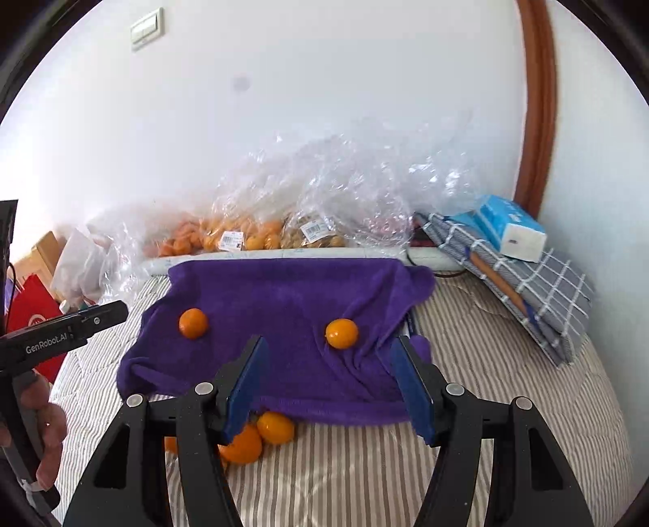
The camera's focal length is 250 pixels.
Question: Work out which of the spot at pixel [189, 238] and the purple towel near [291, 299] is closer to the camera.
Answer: the purple towel near [291, 299]

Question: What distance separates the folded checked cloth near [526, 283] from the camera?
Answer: around 240 mm

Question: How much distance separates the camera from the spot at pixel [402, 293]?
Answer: around 289 mm

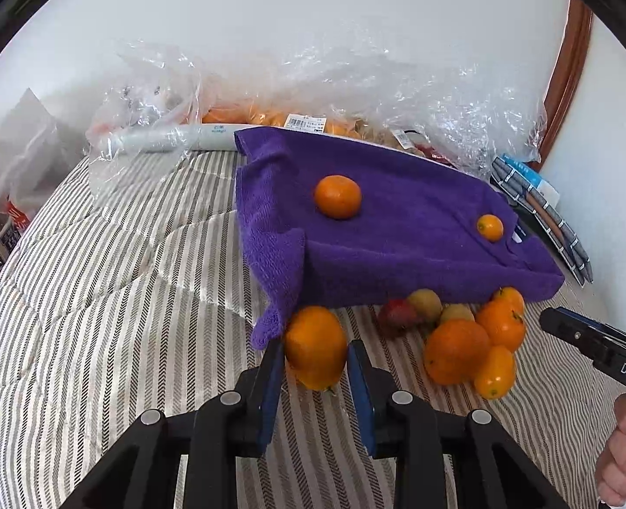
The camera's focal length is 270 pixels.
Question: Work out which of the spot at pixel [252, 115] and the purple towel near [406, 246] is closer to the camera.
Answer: the purple towel near [406, 246]

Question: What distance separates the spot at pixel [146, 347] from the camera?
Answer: around 117 mm

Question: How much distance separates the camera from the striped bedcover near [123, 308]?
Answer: around 130 mm

